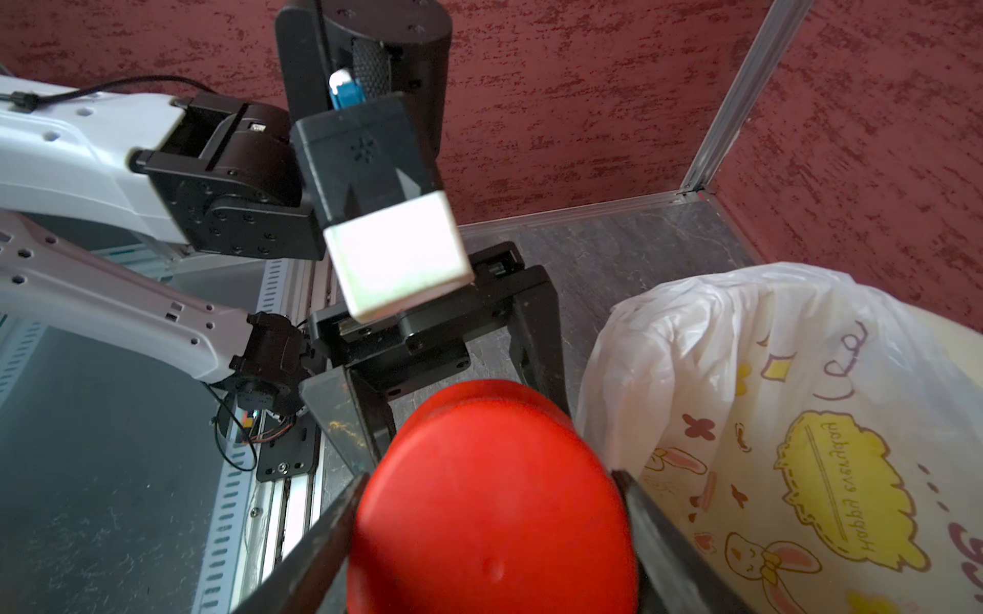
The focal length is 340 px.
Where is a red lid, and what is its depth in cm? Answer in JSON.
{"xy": [493, 521], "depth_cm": 7.5}
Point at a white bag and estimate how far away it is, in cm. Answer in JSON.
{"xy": [786, 410], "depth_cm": 23.5}
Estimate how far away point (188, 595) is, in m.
0.372
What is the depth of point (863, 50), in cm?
42.4
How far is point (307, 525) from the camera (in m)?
0.407
